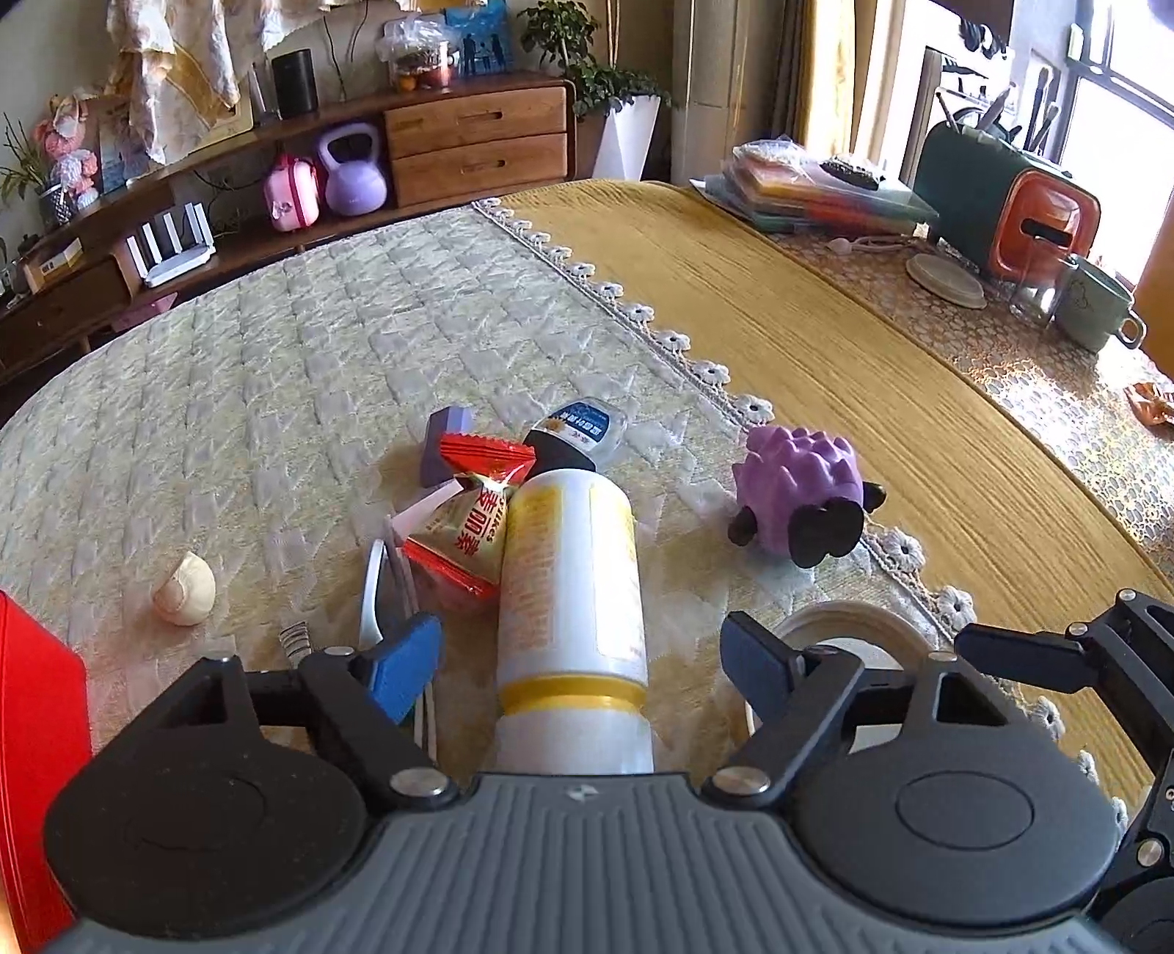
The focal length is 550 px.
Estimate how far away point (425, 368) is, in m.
0.298
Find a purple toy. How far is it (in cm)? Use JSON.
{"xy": [805, 501], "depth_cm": 18.6}
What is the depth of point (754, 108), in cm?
132.4
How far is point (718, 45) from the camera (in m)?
1.186
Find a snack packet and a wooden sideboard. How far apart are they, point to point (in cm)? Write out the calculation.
Snack packet: pixel (458, 544), depth ~ 17.2 cm
Wooden sideboard: pixel (483, 137), depth ~ 125.3 cm
Offset in the image plane ~ 99.7 cm
Depth offset = 125.3 - 17.2 = 108.1 cm
Distance = sqrt(offset in the image plane**2 + depth offset**2) = sqrt(99.7**2 + 108.1**2) = 147.1 cm
